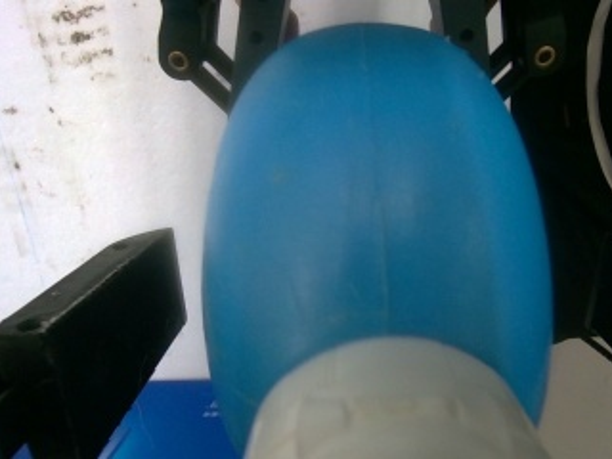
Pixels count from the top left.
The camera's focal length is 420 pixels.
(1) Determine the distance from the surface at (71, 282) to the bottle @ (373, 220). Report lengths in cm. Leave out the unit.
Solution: 5
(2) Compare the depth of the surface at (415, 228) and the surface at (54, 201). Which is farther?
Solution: surface at (54, 201)
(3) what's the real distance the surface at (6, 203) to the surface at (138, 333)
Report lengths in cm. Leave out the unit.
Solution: 24
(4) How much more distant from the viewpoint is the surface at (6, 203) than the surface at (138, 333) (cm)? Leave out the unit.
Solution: 19
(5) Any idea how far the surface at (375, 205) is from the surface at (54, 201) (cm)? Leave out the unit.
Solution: 26
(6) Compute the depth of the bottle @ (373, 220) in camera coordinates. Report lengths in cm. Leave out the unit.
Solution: 6
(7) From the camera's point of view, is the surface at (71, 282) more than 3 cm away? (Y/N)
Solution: Y
